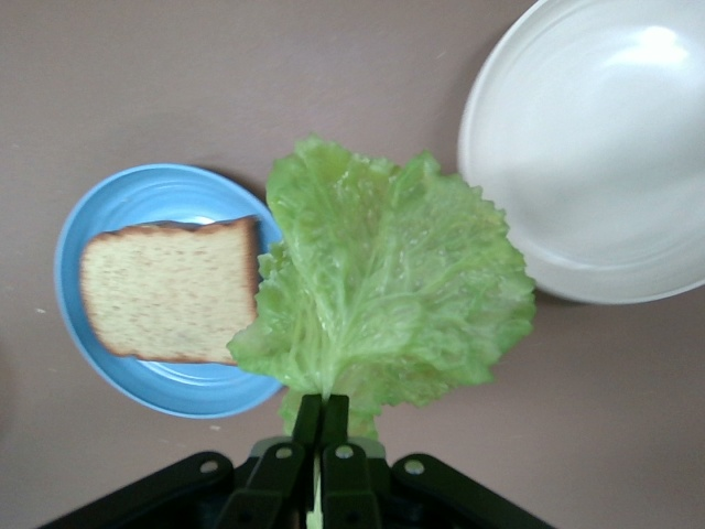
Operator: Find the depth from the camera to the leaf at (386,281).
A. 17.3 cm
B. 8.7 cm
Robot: A.
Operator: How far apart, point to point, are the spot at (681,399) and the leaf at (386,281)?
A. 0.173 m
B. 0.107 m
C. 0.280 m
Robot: C.
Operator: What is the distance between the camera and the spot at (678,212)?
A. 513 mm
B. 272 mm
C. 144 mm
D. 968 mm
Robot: B.
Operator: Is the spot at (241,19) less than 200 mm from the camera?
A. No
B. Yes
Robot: A.
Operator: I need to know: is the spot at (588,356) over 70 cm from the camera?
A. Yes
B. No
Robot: B.
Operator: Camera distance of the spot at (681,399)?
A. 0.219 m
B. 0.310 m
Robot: B.
